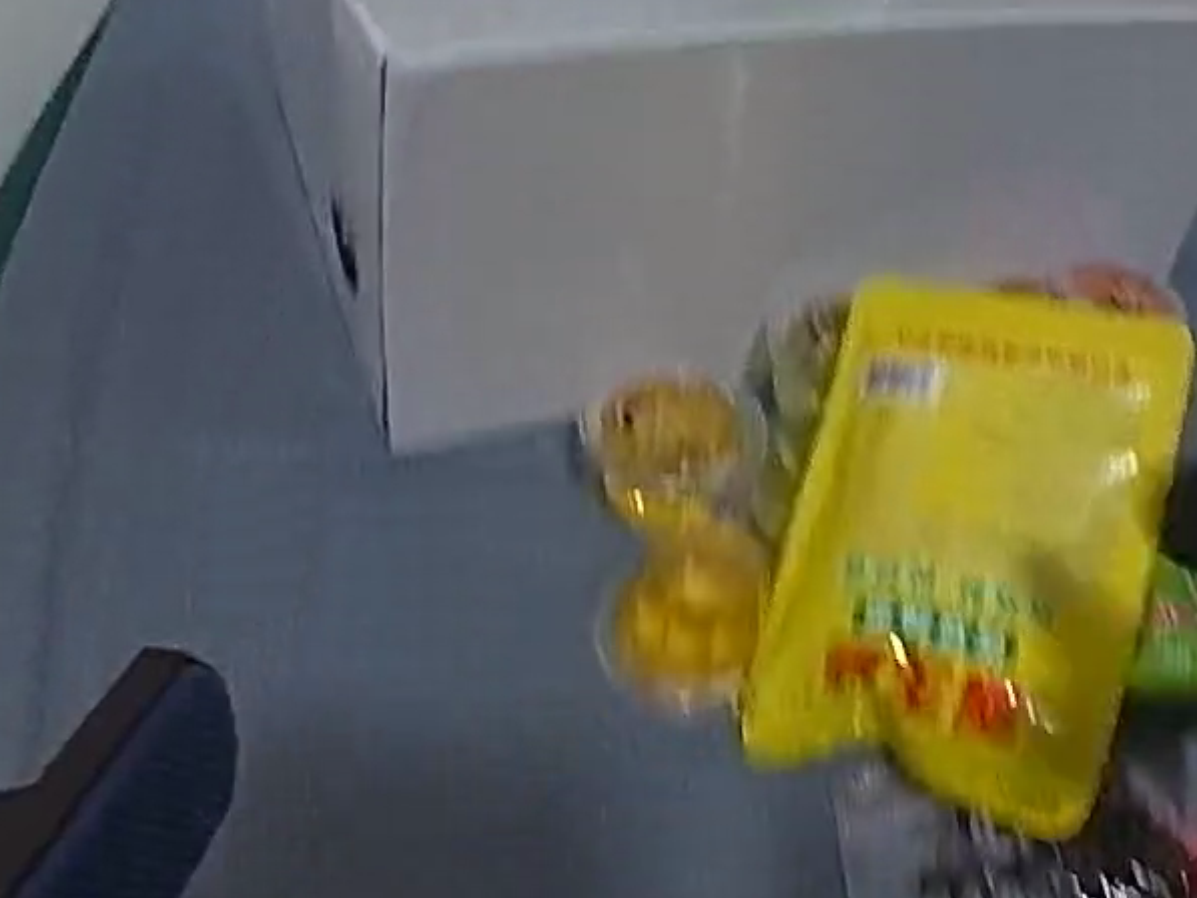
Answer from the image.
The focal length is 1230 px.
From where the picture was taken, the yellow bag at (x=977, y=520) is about 0.276 m away.
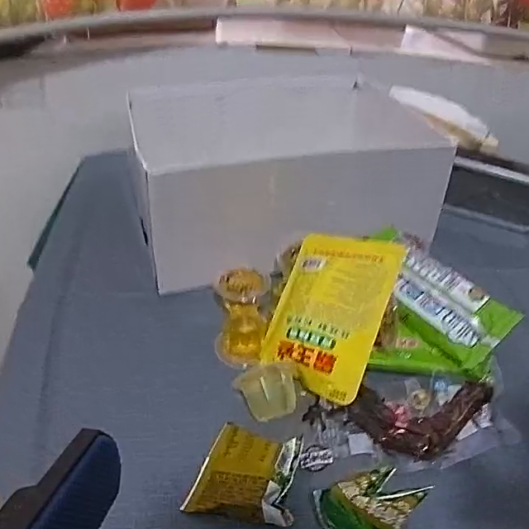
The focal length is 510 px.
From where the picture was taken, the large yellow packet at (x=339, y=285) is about 0.377 m away.
